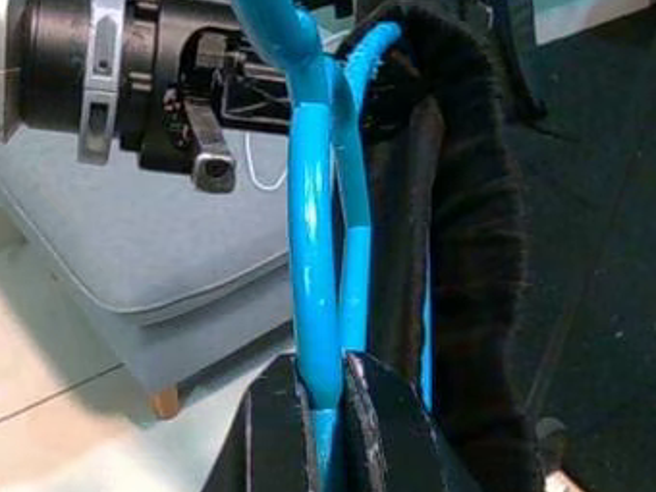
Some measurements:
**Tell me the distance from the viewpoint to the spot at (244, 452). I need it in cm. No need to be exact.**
Approximately 8 cm

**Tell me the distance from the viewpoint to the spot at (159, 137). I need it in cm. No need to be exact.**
Approximately 26 cm

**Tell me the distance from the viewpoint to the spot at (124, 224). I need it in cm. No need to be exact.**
Approximately 82 cm

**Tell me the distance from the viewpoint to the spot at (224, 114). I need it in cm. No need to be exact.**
Approximately 26 cm

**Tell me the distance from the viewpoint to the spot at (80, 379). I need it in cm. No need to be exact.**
Approximately 107 cm

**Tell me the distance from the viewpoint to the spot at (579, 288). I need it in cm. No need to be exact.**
Approximately 74 cm

